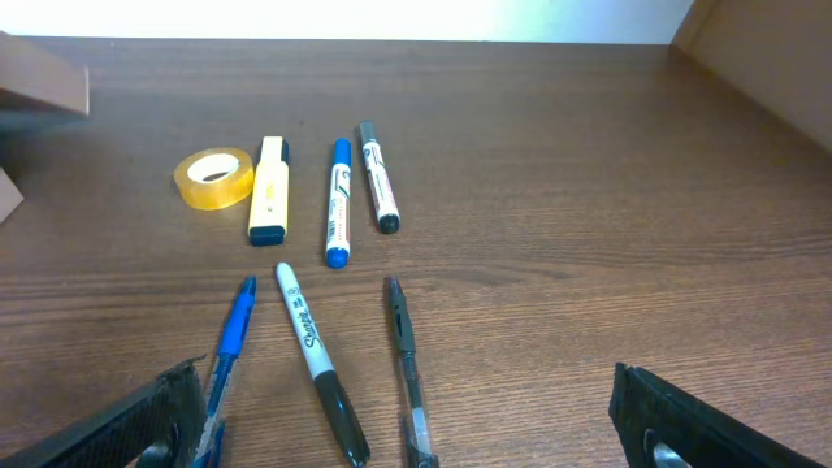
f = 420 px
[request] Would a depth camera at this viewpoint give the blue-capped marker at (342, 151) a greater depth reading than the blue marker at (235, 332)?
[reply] yes
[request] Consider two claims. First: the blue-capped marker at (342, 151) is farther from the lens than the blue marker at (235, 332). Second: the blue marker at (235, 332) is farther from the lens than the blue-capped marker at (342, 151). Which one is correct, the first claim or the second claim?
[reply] the first claim
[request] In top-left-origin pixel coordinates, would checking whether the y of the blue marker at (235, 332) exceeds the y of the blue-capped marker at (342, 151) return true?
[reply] yes
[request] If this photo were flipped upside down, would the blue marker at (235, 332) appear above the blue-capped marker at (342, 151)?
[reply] yes
